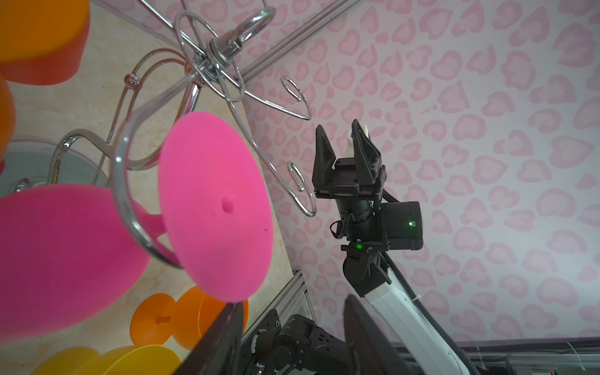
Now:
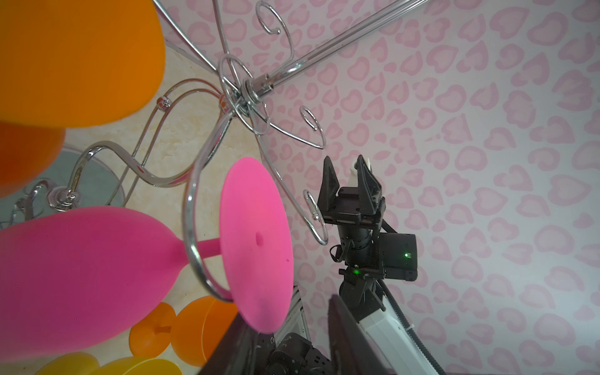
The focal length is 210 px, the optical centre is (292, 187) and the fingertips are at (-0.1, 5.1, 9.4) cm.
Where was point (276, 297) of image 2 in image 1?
[251, 268]
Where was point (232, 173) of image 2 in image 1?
[179, 129]
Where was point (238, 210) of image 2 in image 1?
[195, 171]
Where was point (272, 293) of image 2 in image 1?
[246, 265]
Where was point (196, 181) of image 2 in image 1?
[131, 135]
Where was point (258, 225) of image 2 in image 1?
[225, 190]
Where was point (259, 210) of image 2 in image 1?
[228, 176]
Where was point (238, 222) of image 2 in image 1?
[195, 185]
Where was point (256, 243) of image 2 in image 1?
[223, 210]
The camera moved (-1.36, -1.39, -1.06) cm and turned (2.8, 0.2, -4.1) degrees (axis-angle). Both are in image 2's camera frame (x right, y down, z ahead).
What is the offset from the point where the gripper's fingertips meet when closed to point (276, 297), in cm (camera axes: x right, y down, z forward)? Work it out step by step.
Match in image 1: (251, 268)
Lens distortion: small
Corrected for the turn = (251, 268) rotated by (-2.8, -0.2, 4.1) degrees = (243, 277)
Disparity in x = 243 − 276 = -33 px
Pixels from centre = 243 − 292 = -49 px
Depth = (focal length × move right − pixels from centre × move ahead) ÷ disparity = (210 × (-1.36) − (-49) × (-1.06)) ÷ (-33) = (-285.6 − 51.94) ÷ (-33) = -337.54 ÷ (-33) = 10.2 cm
Right of the camera ≈ -0.8 cm
Down from the camera ≈ 5.0 cm
Offset = (right, down, depth) − fingertips = (-0.8, 5.0, 10.2) − (-0.1, 5.1, 9.4) = (-0.7, -0.1, 0.8) cm
Would closing now pinch that exact spot? maybe
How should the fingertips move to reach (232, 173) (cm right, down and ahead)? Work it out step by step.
Match in image 1: (179, 129)
Lens distortion: small
Corrected for the turn = (179, 129) rotated by (-2.8, -0.2, 4.1) degrees = (184, 132)
Disparity in x = 184 − 232 = -48 px
Pixels from centre = 184 − 292 = -108 px
Depth = (focal length × move right − pixels from centre × move ahead) ÷ disparity = (210 × (-1.36) − (-108) × (-1.06)) ÷ (-48) = (-285.6 − 114.48) ÷ (-48) = -400.08 ÷ (-48) = 8.3 cm
Right of the camera = (x − centre x) × depth ÷ focal length = (232 − 292) × 8.3 ÷ 210 = -2.4 cm
Down from the camera = (y − centre y) × depth ÷ focal length = (173 − 187) × 8.3 ÷ 210 = -0.6 cm
Offset = (right, down, depth) − fingertips = (-2.4, -0.6, 8.3) − (-0.1, 5.1, 9.4) = (-2.3, -5.7, -1.1) cm
Would closing now pinch that exact spot? no
